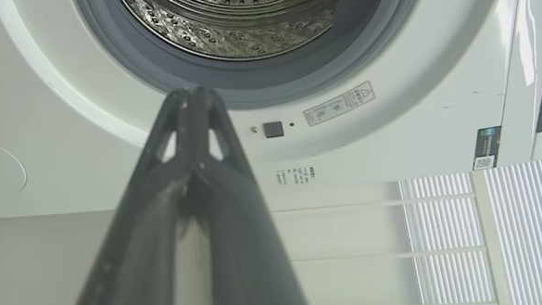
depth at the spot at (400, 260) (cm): 183
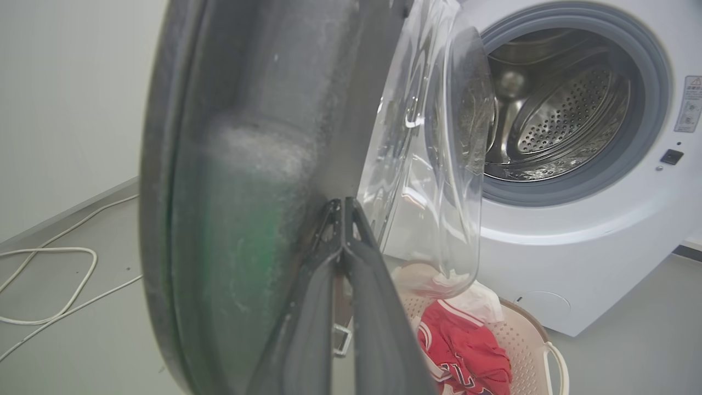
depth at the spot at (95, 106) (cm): 68
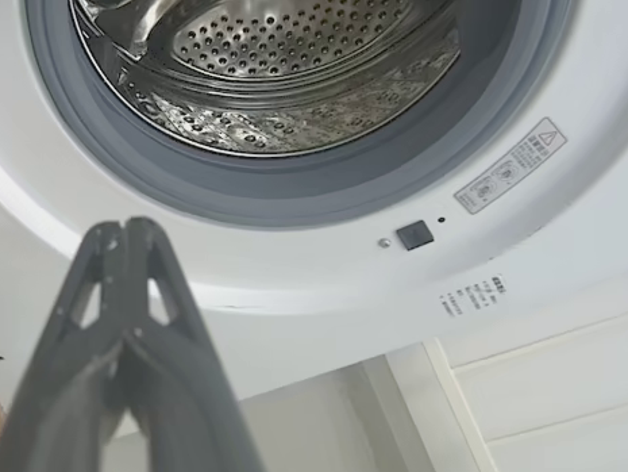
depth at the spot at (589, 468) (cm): 176
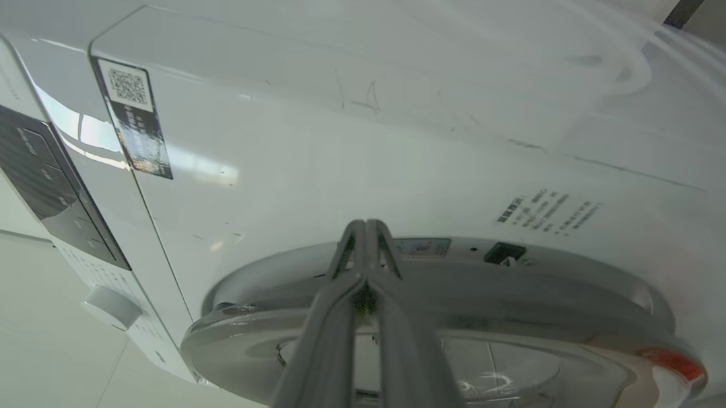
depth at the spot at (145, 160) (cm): 19
